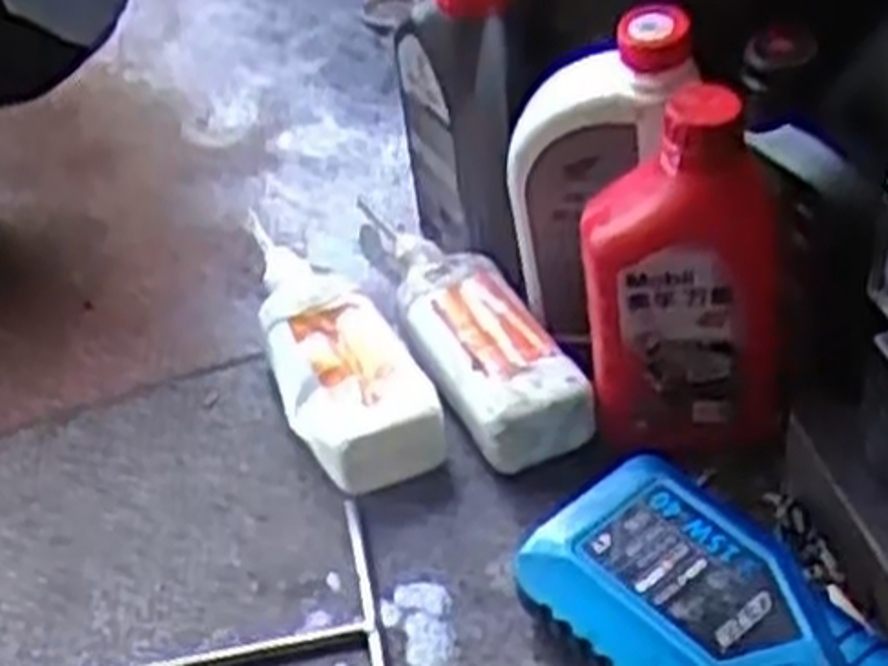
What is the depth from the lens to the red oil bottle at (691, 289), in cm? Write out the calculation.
Edges: (678, 90), (712, 450)
True span across the line of sight: about 21.0 cm
Span in pixels = sqrt((712 - 678)^2 + (450 - 90)^2) = 362 px
Focal length: about 1420 px
Distance = focal length * true span / span in pixels = 1420 * 21.0 / 362 = 82.4 cm
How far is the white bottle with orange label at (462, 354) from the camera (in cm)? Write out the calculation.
Edges: (360, 198), (543, 463)
True span across the line of sight: about 21.7 cm
Span in pixels = sqrt((543 - 360)^2 + (463 - 198)^2) = 322 px
Distance = focal length * true span / span in pixels = 1420 * 21.7 / 322 = 95.7 cm
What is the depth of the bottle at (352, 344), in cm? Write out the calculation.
Edges: (250, 214), (433, 470)
True span across the line of sight: about 21.4 cm
Span in pixels = sqrt((433 - 250)^2 + (470 - 214)^2) = 315 px
Distance = focal length * true span / span in pixels = 1420 * 21.4 / 315 = 96.5 cm
